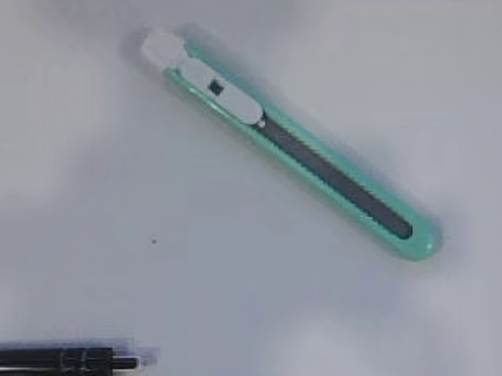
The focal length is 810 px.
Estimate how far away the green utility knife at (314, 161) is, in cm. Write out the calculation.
Real span ≈ 12.9 cm
Endpoints: (145, 36), (434, 251)
Span in the image = √((434 - 145)² + (251 - 36)²) = 360 px
Depth = focal length · real span / span in the image = 810 · 12.9 / 360 = 29.0 cm
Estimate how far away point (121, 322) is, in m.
0.29
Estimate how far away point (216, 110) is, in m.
0.29
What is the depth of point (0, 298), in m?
0.29
